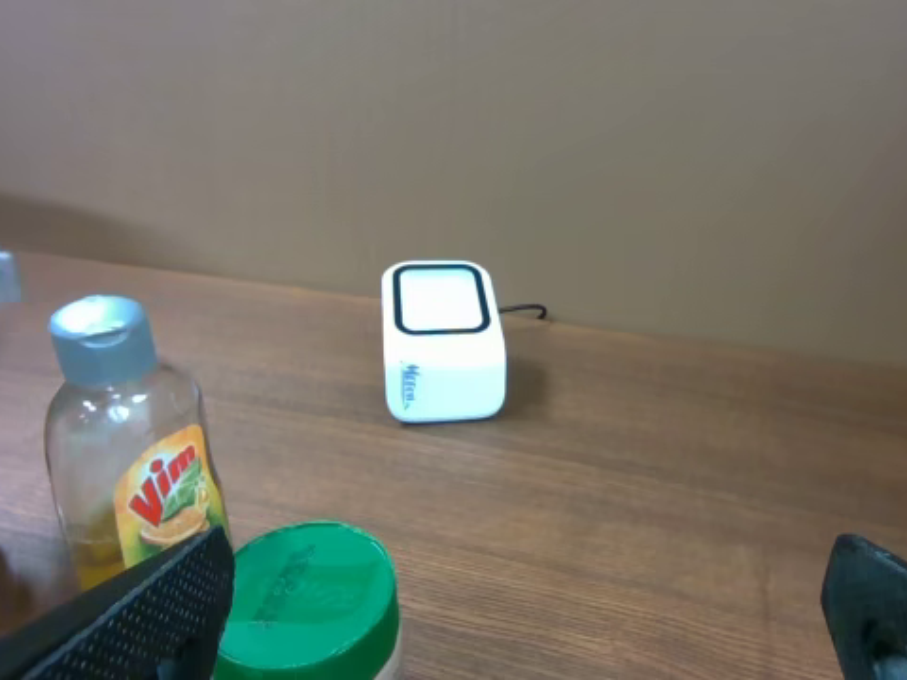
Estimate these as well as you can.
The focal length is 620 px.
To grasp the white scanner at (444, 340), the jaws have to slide left.
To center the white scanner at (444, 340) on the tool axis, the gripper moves 3 inches left and 5 inches down.
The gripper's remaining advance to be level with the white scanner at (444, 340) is 13 inches.
